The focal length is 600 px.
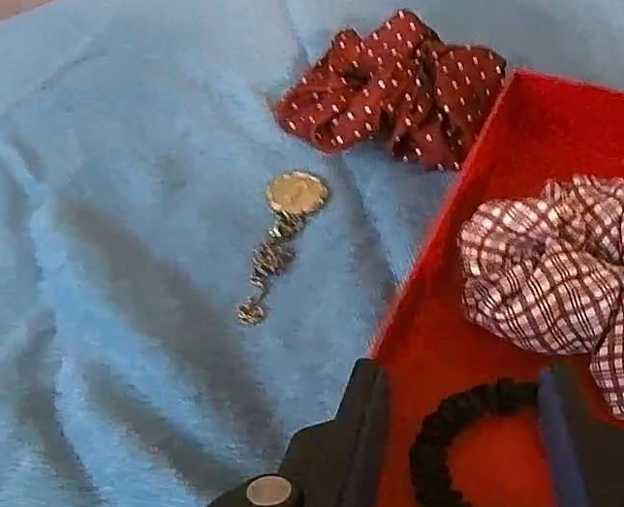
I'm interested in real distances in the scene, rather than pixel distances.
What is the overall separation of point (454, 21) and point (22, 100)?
264 millimetres

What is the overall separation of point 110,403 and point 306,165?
0.417 ft

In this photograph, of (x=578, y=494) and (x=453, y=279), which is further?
(x=453, y=279)

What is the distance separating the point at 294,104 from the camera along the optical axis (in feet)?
0.862

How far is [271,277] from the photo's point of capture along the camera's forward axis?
0.732 ft

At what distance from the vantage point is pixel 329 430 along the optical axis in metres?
0.097

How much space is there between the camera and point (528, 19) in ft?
1.003

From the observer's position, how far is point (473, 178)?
0.195m

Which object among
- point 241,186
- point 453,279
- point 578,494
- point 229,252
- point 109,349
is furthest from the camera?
point 241,186

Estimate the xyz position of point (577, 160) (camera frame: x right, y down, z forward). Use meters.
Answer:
(0.110, -0.039, 0.229)

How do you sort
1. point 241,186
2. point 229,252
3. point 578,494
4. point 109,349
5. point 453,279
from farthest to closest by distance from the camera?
point 241,186
point 229,252
point 109,349
point 453,279
point 578,494

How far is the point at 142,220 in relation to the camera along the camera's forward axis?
24.8 cm

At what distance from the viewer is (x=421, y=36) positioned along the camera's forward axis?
256mm

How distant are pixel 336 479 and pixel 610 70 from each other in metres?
0.268

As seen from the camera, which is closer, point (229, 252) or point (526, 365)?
point (526, 365)

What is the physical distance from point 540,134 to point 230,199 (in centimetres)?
13.4

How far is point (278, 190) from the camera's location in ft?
0.811

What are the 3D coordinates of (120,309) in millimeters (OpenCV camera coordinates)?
(-73, 21, 218)

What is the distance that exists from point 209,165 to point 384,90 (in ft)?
0.278

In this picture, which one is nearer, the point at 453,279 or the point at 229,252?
the point at 453,279

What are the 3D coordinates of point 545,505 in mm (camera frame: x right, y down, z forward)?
(60, 70, 143)

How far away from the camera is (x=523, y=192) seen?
0.717ft

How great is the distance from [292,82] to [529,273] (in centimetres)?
17.3
